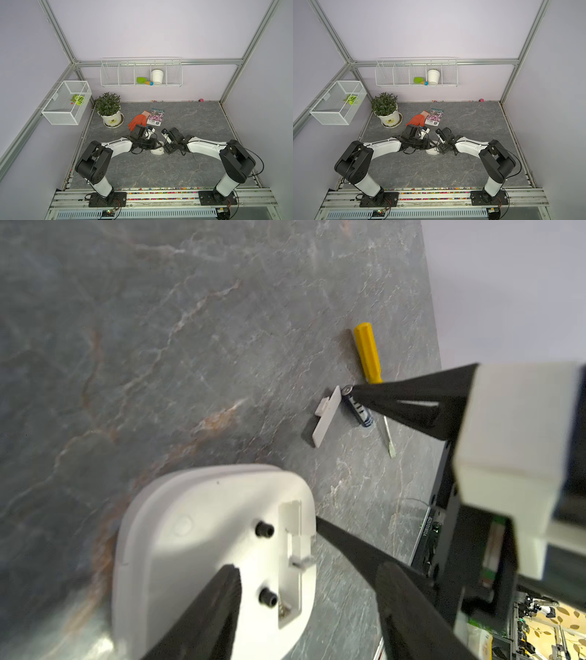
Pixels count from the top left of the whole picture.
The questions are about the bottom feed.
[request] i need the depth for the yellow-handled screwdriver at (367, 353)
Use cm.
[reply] Roughly 24.4cm.
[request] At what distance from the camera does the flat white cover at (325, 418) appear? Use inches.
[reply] It's roughly 8.1in from the lens.
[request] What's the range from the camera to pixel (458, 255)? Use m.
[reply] I'd say 0.426m.
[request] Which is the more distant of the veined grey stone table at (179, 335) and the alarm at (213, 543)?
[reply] The veined grey stone table.
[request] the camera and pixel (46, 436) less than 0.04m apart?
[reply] No.
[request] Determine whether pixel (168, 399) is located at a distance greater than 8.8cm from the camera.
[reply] Yes.
